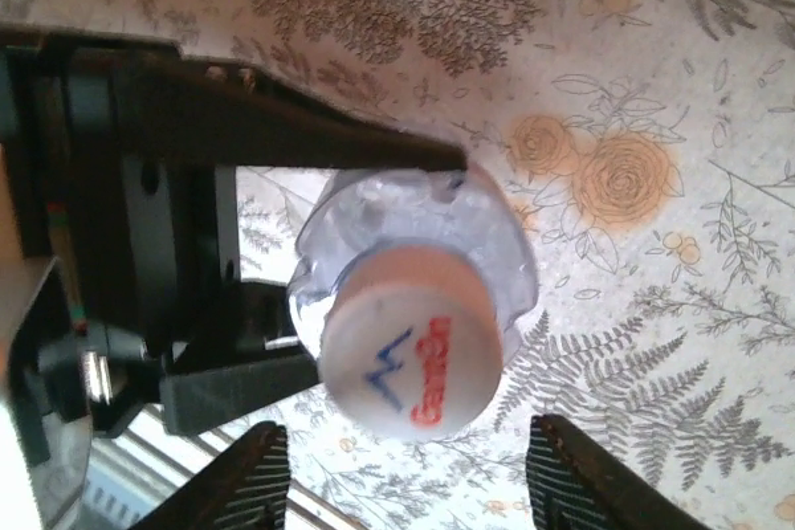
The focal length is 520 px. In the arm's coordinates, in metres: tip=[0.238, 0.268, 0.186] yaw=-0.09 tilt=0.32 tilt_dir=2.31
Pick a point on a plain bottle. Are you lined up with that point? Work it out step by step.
Plain bottle: at (497, 245)
Spot straight below the gripper: (490, 247)
Offset right in the image ≈ 0.014 m
Offset up in the image ≈ 0.033 m
Image right, in the arm's axes = (cos(yaw), sin(yaw)) = (cos(-0.09), sin(-0.09)) = (0.996, -0.090)
Image up, in the arm's axes = (-sin(yaw), cos(yaw)) = (0.090, 0.996)
Move = offset right × image right + offset up × image up = 0.014 × (0.996, -0.090) + 0.033 × (0.090, 0.996) = (0.017, 0.032) m
New position = tip + move = (0.238, 0.268) + (0.017, 0.032) = (0.255, 0.300) m
Distance to move = √(0.017² + 0.032²) = 0.036 m
Lined up (within 0.02 m)? 0.036 ≥ 0.02, so no
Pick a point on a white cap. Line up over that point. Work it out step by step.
White cap: at (411, 346)
Spot straight below the gripper: (490, 247)
Offset right in the image ≈ 0.003 m
Offset up in the image ≈ 0.023 m (as if seen from straight overhead; perspective puts the point's pixel below the landing spot)
Image right, in the arm's axes = (cos(yaw), sin(yaw)) = (cos(-0.09), sin(-0.09)) = (0.996, -0.090)
Image up, in the arm's axes = (-sin(yaw), cos(yaw)) = (0.090, 0.996)
Move = offset right × image right + offset up × image up = 0.003 × (0.996, -0.090) + 0.023 × (0.090, 0.996) = (0.005, 0.023) m
New position = tip + move = (0.238, 0.268) + (0.005, 0.023) = (0.243, 0.291) m
Distance to move = √(0.005² + 0.023²) = 0.024 m
Lined up before the move (within 0.02 m)? 0.024 ≥ 0.02, so no
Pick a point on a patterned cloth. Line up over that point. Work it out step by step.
Patterned cloth: at (663, 80)
Spot straight below the gripper: (490, 247)
Offset right in the image ≈ 0.073 m
Offset up in the image ≈ 0.078 m
Image right, in the arm's axes = (cos(yaw), sin(yaw)) = (cos(-0.09), sin(-0.09)) = (0.996, -0.090)
Image up, in the arm's axes = (-sin(yaw), cos(yaw)) = (0.090, 0.996)
Move = offset right × image right + offset up × image up = 0.073 × (0.996, -0.090) + 0.078 × (0.090, 0.996) = (0.080, 0.071) m
New position = tip + move = (0.238, 0.268) + (0.080, 0.071) = (0.318, 0.339) m
Distance to move = √(0.080² + 0.071²) = 0.107 m
Lined up before the move (within 0.02 m)? 0.107 ≥ 0.02, so no
